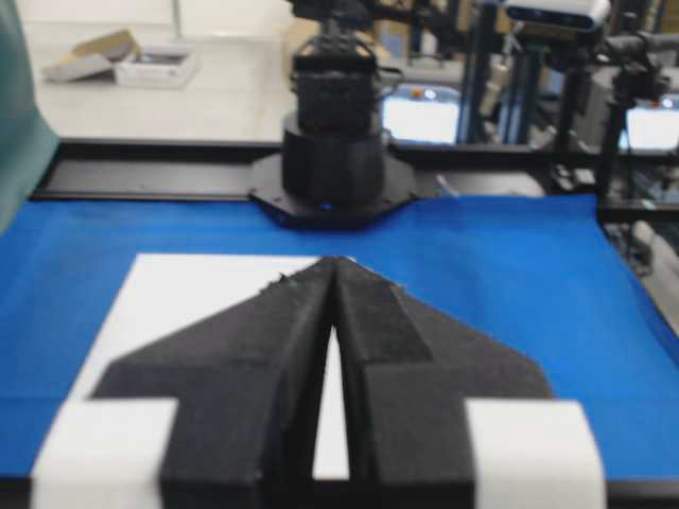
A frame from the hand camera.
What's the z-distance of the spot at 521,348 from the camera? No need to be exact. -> 14 cm or so.
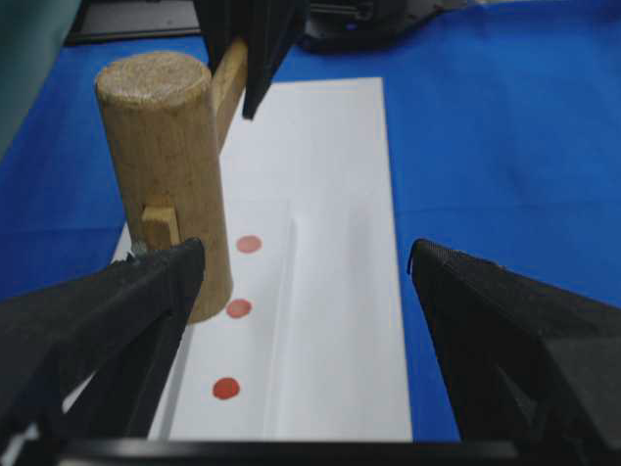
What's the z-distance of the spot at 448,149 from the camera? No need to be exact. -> 54 cm or so.
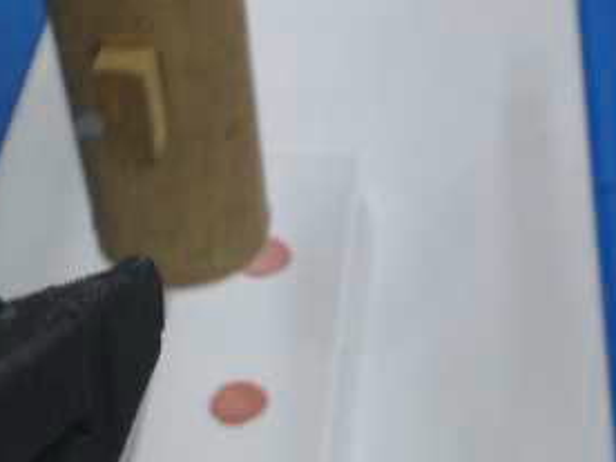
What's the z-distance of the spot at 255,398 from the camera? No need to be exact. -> 41 cm or so.
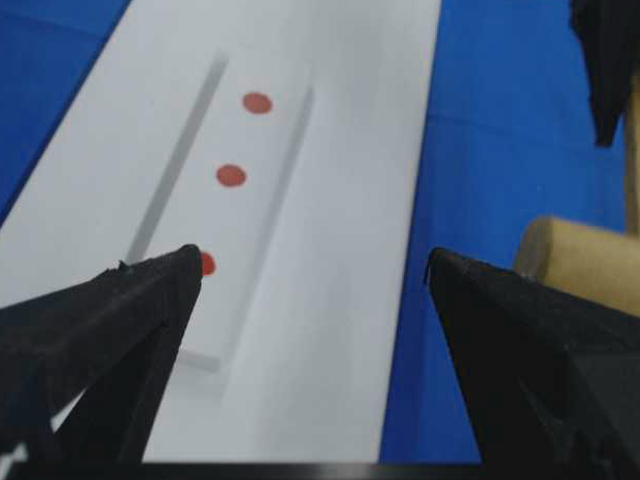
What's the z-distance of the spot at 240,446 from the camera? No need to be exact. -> 30 cm or so.
